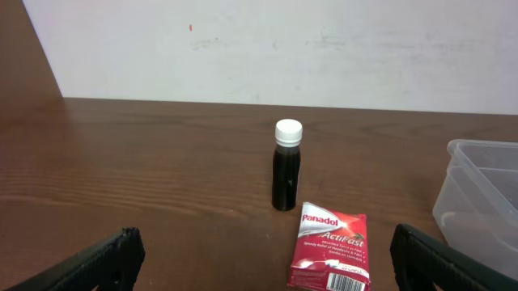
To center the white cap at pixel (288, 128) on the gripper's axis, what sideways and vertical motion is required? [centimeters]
To center the white cap at pixel (288, 128) on the tool axis, the gripper moves 3.0 centimeters to the right and 3.6 centimeters down.
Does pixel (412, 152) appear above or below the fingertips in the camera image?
Pixel (412, 152) appears above the fingertips in the camera image.
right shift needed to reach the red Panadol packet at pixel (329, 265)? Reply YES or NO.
YES
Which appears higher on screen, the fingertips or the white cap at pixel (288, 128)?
In the photo, the white cap at pixel (288, 128) appears higher than the fingertips.
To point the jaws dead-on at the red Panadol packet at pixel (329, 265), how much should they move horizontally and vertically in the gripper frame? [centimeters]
In the gripper frame, pointing the fingers straight at the red Panadol packet at pixel (329, 265) calls for a shift of 6.2 centimeters to the right and 12.5 centimeters down.
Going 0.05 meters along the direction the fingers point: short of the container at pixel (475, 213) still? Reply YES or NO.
YES
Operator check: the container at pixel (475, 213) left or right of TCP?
Right for the container at pixel (475, 213).
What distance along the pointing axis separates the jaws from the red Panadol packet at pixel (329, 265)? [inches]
Something like 3.6 inches.
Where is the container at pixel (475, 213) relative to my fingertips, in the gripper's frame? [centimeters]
In the end effector's own frame, reaching the container at pixel (475, 213) takes a move of 20.6 centimeters to the right, 9.6 centimeters down and 12.5 centimeters forward.
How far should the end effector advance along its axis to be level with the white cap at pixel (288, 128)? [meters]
0.196 meters ahead.
